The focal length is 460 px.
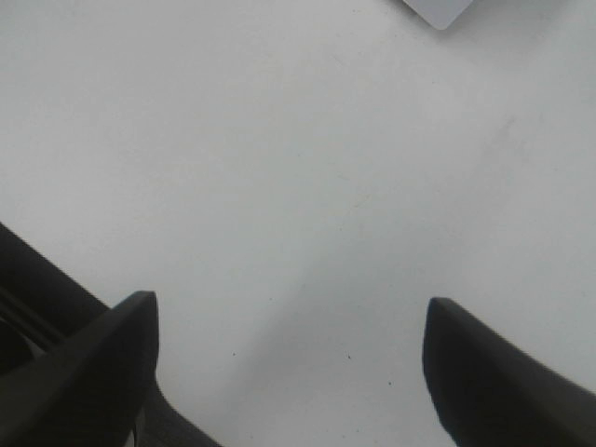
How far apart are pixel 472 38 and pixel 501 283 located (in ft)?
0.668

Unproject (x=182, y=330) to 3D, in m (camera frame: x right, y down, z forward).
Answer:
(-0.079, 0.084, 0.317)

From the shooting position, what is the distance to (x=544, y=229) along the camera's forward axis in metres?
0.377

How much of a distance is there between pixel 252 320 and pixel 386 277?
104mm

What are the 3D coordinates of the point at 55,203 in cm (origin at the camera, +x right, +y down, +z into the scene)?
(-16.4, -0.2, 31.8)

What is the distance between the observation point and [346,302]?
33.8cm

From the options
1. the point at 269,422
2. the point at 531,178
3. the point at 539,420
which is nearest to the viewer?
the point at 539,420

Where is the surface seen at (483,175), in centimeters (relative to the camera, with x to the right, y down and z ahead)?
(14.8, -2.5, 37.5)

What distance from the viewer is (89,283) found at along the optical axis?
31.4 cm

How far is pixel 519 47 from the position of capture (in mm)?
402

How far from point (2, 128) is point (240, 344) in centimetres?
21.9

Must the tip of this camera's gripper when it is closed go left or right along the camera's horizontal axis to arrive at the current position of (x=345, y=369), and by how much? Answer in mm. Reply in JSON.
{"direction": "right", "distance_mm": 33}

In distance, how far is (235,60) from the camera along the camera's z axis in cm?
35.4

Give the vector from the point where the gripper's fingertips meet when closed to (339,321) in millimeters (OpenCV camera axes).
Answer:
(29, 51, 215)

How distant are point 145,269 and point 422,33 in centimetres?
28.7

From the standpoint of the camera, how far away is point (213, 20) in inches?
14.04

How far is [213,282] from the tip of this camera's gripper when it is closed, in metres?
0.215

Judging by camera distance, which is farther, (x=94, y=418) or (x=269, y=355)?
(x=269, y=355)

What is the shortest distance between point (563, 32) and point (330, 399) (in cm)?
36.8

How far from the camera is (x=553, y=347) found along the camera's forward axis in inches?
14.22

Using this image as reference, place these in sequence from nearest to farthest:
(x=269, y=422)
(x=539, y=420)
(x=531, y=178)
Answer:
(x=539, y=420) → (x=269, y=422) → (x=531, y=178)

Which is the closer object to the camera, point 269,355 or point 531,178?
point 269,355

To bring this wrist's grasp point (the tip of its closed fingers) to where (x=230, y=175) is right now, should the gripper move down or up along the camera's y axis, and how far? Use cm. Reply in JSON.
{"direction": "up", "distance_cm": 5.4}

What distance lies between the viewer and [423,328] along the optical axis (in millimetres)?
345

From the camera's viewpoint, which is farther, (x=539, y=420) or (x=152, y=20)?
(x=152, y=20)

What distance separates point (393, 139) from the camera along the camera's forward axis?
36.7 cm

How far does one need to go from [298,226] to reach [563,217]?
21.9 centimetres
